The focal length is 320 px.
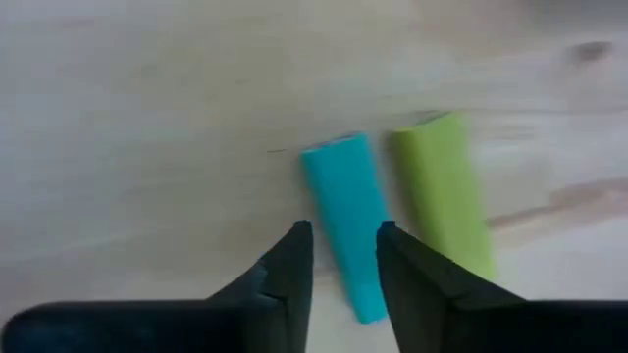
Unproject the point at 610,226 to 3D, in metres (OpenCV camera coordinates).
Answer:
(0.153, 0.024, 0.163)

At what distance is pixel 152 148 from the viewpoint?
0.377 ft

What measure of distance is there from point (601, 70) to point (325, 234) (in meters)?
0.15

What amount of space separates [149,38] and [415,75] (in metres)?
0.10

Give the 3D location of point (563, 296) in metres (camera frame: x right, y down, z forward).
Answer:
(0.132, 0.063, 0.168)

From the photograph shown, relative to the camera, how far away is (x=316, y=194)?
11.8cm

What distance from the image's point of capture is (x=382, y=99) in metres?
0.13

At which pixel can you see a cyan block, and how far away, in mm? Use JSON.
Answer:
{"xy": [343, 221], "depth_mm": 118}

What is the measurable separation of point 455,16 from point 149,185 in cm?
13.5

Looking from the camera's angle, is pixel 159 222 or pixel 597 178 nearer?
pixel 159 222

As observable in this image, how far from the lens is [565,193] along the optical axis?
0.15 meters

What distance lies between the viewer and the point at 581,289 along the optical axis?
0.17 metres

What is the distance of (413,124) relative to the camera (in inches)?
5.14

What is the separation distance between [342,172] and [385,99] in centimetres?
3.7

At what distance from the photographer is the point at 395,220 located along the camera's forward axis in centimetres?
13.9

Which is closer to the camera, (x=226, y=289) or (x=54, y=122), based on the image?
(x=226, y=289)

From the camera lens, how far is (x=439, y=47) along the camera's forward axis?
126mm

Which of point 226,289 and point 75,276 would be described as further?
point 75,276

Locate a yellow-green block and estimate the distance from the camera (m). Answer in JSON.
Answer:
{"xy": [446, 197], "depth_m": 0.127}
